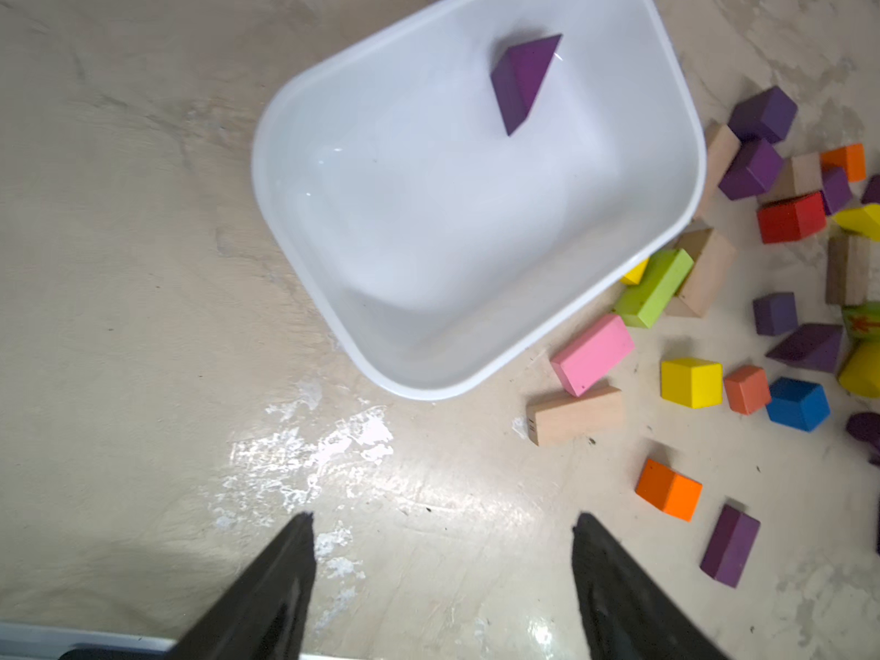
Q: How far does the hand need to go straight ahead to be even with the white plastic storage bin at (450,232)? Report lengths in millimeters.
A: 186 mm
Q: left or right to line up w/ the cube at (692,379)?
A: Right
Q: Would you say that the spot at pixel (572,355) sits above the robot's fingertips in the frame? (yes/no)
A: Yes
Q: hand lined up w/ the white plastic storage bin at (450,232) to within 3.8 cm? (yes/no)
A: Yes
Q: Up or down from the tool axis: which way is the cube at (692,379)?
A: Down
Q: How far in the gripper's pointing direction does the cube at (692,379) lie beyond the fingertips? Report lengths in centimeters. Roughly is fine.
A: 17 cm
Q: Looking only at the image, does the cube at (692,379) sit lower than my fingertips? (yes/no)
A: No
